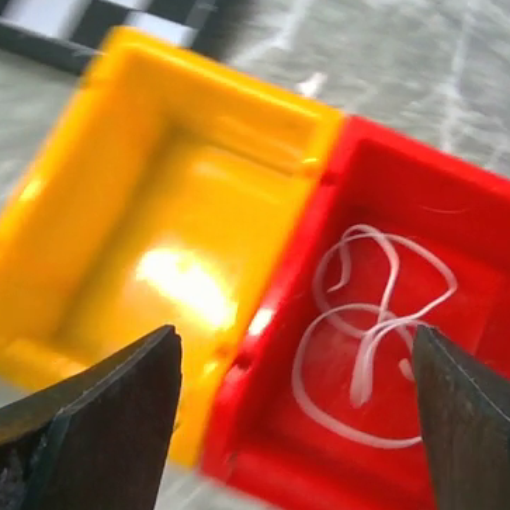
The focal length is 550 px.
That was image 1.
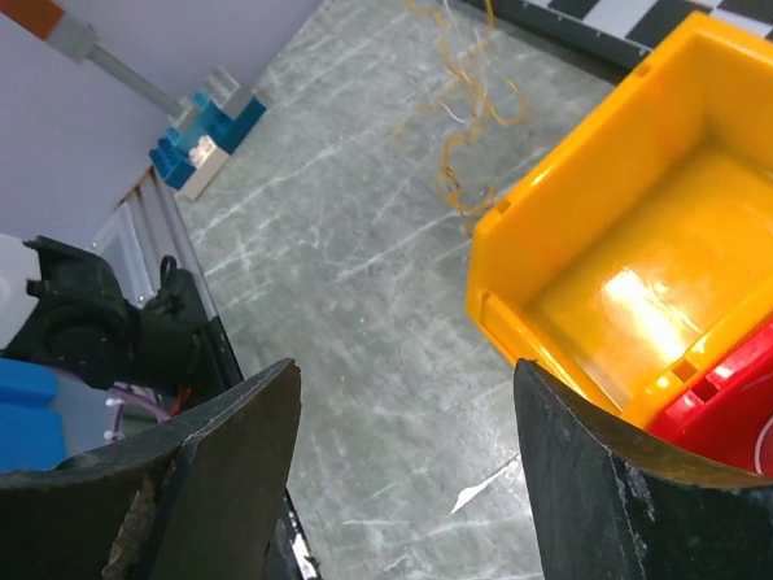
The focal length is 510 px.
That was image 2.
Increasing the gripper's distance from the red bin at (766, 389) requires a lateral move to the left.
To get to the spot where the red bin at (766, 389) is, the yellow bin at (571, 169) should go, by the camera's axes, 69mm right, 101mm down and 40mm back.
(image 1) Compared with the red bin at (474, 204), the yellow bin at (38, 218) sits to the left in the photo.
